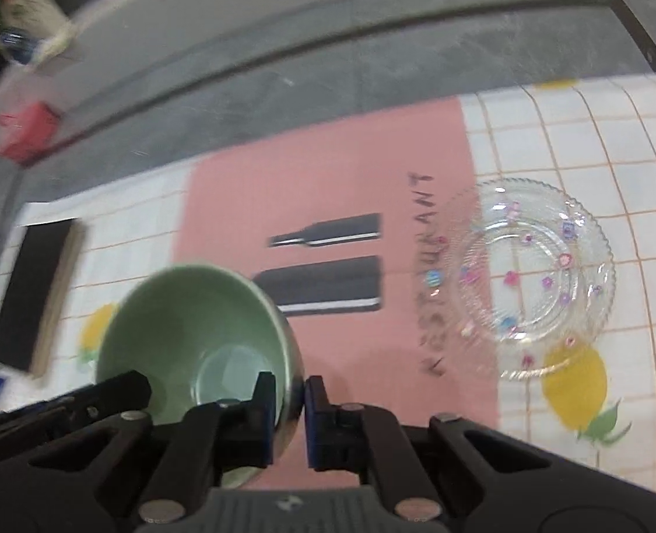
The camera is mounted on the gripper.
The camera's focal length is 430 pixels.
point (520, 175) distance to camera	12.7 inches
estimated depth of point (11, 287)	18.9 inches
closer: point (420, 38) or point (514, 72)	Point (514, 72)
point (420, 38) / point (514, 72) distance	10.6 inches
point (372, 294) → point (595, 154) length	8.7 inches
